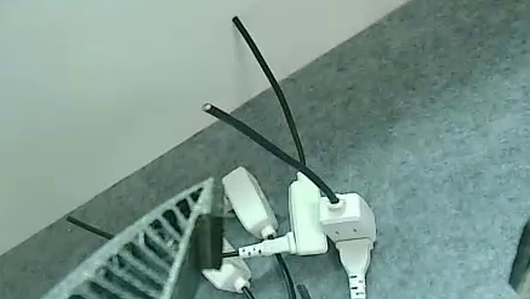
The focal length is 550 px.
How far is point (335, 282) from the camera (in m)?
0.377
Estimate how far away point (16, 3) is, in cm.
34.2
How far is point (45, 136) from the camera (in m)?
0.427
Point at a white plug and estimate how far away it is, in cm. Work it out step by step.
Location: (243, 191)
Edges: (236, 212), (264, 196)
Size in the image = √((264 - 236)² + (212 - 196)²) = 32 px
True size ≈ 2.4 cm
Distance = focal length · true size / size in the image = 550 · 2.4 / 32 = 41.2 cm
